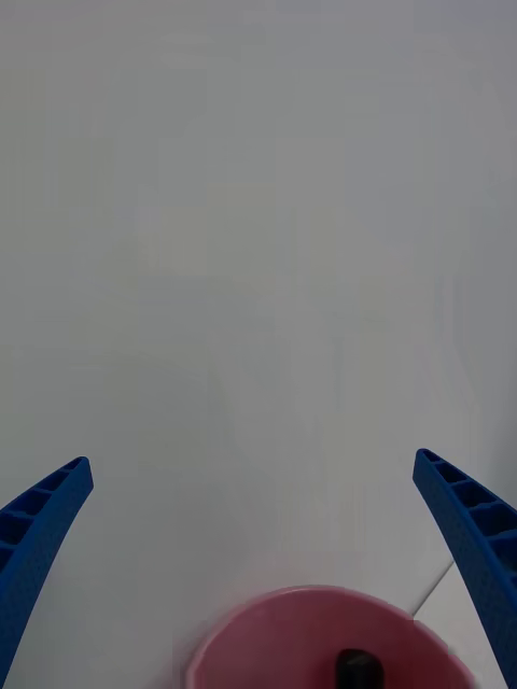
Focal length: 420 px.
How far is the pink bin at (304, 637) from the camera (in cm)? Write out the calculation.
Real size ≈ 14.9 cm
Opposite edges: (208, 637), (436, 637)
Size in pixels = 436 - 208 = 228 px
Distance from the camera = focal length · real size / size in pixels = 420 · 14.9 / 228 = 27.4 cm
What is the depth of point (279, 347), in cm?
27.9
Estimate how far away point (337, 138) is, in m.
0.287
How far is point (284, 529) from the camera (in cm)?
31.2
